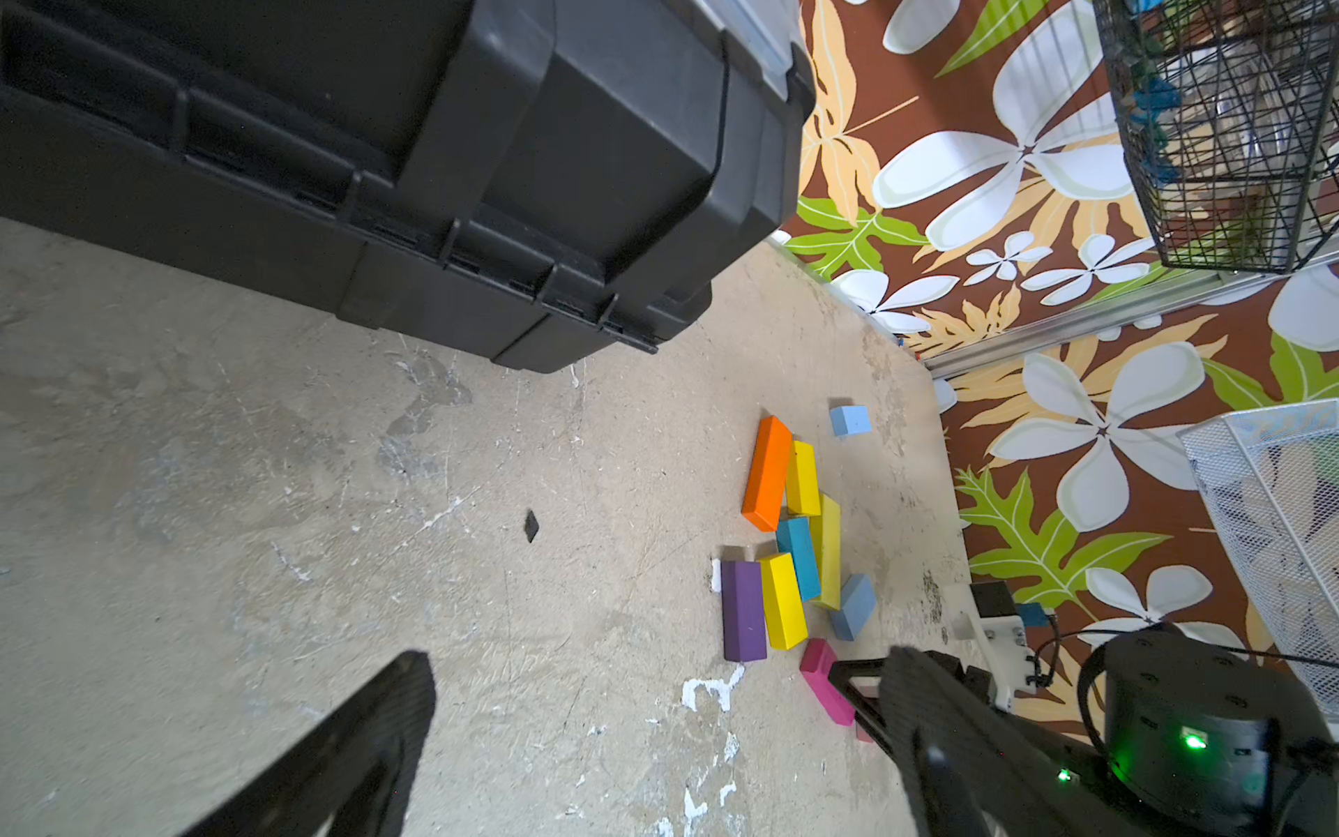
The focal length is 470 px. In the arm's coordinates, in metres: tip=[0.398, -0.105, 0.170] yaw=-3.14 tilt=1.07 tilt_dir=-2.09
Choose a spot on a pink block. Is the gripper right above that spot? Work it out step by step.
Pink block: at (820, 658)
Going straight down, the gripper lands at: (422, 648)
Offset right in the image ≈ 0.295 m
Offset up in the image ≈ -0.016 m
Image right, in the arm's axes = (cos(yaw), sin(yaw)) = (cos(-3.14), sin(-3.14)) = (-1.000, -0.002)
Image up, in the arm's axes = (-sin(yaw), cos(yaw)) = (0.002, -1.000)
Move = offset right × image right + offset up × image up = 0.295 × (-1.000, -0.002) + (-0.016) × (0.002, -1.000) = (-0.295, 0.015) m
Goal = tip + move = (0.398, -0.105) + (-0.295, 0.015) = (0.103, -0.090) m
Length of the move = √((-0.295)² + 0.015²) = 0.295 m
Lined up (within 0.02 m)? 0.295 ≥ 0.02, so no
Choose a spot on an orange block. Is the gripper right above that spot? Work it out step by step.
Orange block: at (764, 489)
Going straight down, the gripper lands at: (422, 648)
Offset right in the image ≈ 0.231 m
Offset up in the image ≈ 0.099 m
Image right, in the arm's axes = (cos(yaw), sin(yaw)) = (cos(-3.14), sin(-3.14)) = (-1.000, -0.002)
Image up, in the arm's axes = (-sin(yaw), cos(yaw)) = (0.002, -1.000)
Move = offset right × image right + offset up × image up = 0.231 × (-1.000, -0.002) + 0.099 × (0.002, -1.000) = (-0.231, -0.099) m
Goal = tip + move = (0.398, -0.105) + (-0.231, -0.099) = (0.167, -0.204) m
Length of the move = √((-0.231)² + (-0.099)²) = 0.251 m
Lined up (within 0.02 m)? 0.251 ≥ 0.02, so no
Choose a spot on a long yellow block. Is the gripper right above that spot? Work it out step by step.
Long yellow block: at (825, 527)
Going straight down, the gripper lands at: (422, 648)
Offset right in the image ≈ 0.318 m
Offset up in the image ≈ 0.081 m
Image right, in the arm's axes = (cos(yaw), sin(yaw)) = (cos(-3.14), sin(-3.14)) = (-1.000, -0.002)
Image up, in the arm's axes = (-sin(yaw), cos(yaw)) = (0.002, -1.000)
Move = offset right × image right + offset up × image up = 0.318 × (-1.000, -0.002) + 0.081 × (0.002, -1.000) = (-0.318, -0.082) m
Goal = tip + move = (0.398, -0.105) + (-0.318, -0.082) = (0.080, -0.187) m
Length of the move = √((-0.318)² + (-0.082)²) = 0.328 m
Lined up (within 0.02 m)? 0.328 ≥ 0.02, so no
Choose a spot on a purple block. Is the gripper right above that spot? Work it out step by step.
Purple block: at (741, 573)
Going straight down, the gripper lands at: (422, 648)
Offset right in the image ≈ 0.199 m
Offset up in the image ≈ 0.039 m
Image right, in the arm's axes = (cos(yaw), sin(yaw)) = (cos(-3.14), sin(-3.14)) = (-1.000, -0.002)
Image up, in the arm's axes = (-sin(yaw), cos(yaw)) = (0.002, -1.000)
Move = offset right × image right + offset up × image up = 0.199 × (-1.000, -0.002) + 0.039 × (0.002, -1.000) = (-0.199, -0.039) m
Goal = tip + move = (0.398, -0.105) + (-0.199, -0.039) = (0.199, -0.144) m
Length of the move = √((-0.199)² + (-0.039)²) = 0.203 m
Lined up (within 0.02 m)? 0.203 ≥ 0.02, so no
